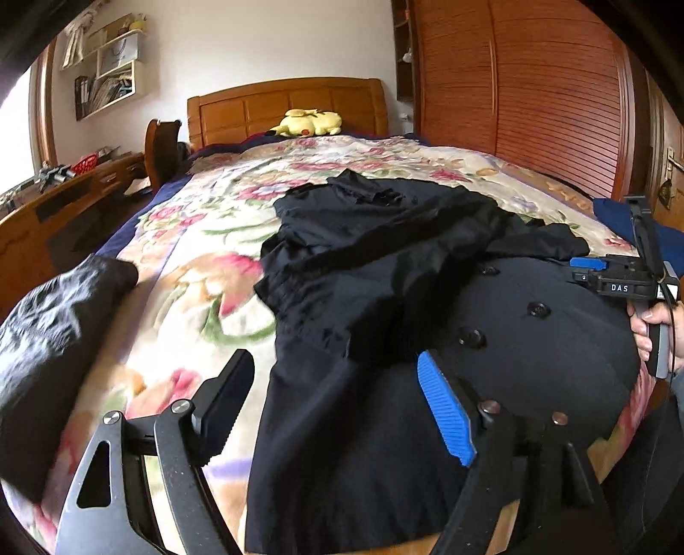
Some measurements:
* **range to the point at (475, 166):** 748 millimeters.
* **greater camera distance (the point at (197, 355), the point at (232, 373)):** The point at (197, 355).
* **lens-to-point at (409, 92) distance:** 1507 millimeters.
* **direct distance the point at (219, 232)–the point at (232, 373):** 401 millimeters.
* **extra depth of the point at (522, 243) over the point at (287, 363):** 121 millimeters.
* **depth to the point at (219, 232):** 430 millimeters.
